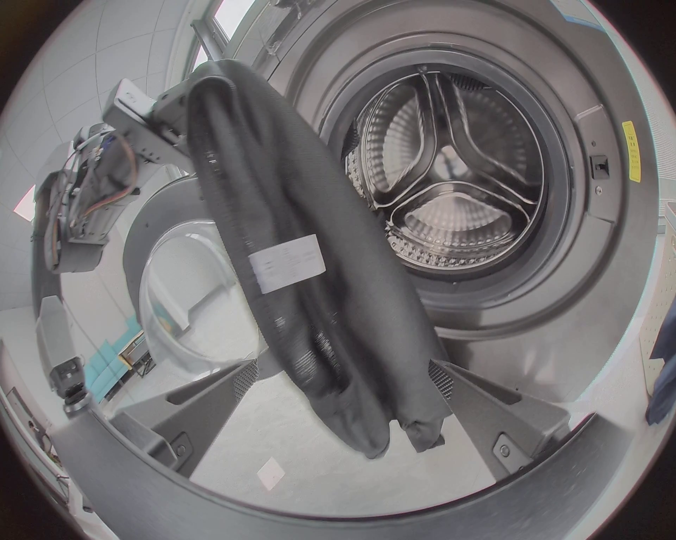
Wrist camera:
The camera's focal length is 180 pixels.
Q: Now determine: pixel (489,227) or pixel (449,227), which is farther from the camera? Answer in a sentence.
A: Between pixel (449,227) and pixel (489,227), the one that lies farther from the camera is pixel (449,227).
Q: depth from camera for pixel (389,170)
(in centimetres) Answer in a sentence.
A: Measured from the camera, pixel (389,170) is 48 centimetres away.
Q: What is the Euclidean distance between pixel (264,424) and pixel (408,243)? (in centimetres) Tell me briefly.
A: Straight-line distance, pixel (264,424) to pixel (408,243): 81 centimetres.
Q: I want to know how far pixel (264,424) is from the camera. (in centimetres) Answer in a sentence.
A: The estimated depth of pixel (264,424) from the camera is 51 centimetres.
